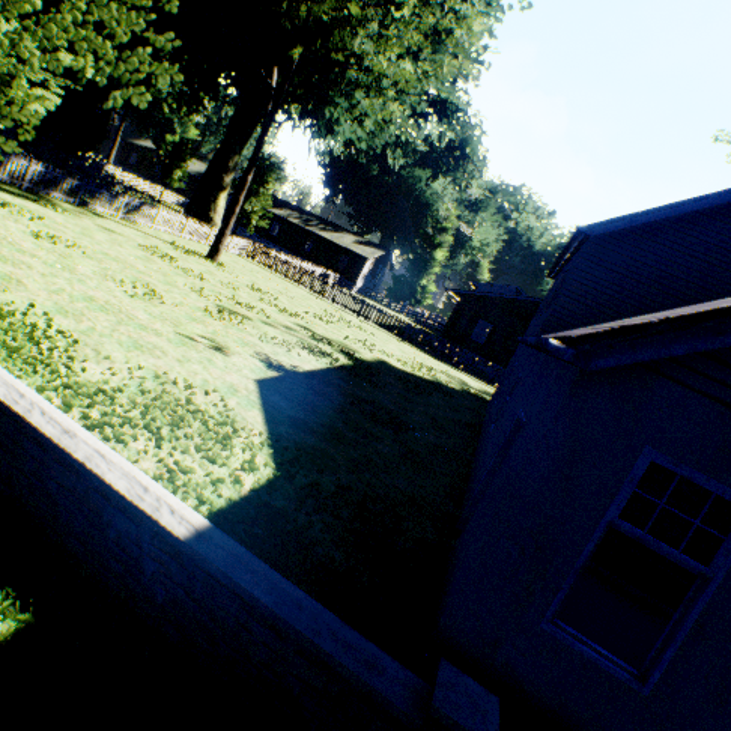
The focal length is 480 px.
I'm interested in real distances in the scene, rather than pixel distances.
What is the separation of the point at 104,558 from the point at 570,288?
44.0ft

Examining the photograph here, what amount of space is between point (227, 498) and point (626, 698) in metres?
4.47

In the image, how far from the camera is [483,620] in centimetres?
523

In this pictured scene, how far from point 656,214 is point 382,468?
10.3 metres

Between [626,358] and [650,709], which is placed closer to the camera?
[626,358]

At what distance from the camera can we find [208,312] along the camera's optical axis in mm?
14117

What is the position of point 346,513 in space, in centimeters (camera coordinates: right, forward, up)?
(-29, 700, -206)

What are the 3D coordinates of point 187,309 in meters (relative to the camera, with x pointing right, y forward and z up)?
(-5.05, 13.28, 1.63)

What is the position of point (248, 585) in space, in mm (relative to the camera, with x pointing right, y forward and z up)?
(-853, 3602, -1575)

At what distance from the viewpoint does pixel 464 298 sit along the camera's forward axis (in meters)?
36.3

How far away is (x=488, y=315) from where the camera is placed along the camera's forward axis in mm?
35902

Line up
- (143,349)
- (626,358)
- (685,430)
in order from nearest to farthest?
(626,358), (685,430), (143,349)

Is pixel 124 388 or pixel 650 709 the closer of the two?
pixel 650 709

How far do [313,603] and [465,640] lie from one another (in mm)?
2406

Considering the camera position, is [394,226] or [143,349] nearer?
[143,349]

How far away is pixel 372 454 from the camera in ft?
31.6

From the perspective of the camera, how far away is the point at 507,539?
16.8ft

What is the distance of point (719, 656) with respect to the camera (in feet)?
15.3

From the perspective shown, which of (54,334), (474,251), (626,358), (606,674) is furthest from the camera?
(474,251)

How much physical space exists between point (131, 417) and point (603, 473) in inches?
224

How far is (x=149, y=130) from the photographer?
64.7 metres

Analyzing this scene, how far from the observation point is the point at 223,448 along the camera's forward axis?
689 cm

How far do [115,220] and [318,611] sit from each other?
23.9m
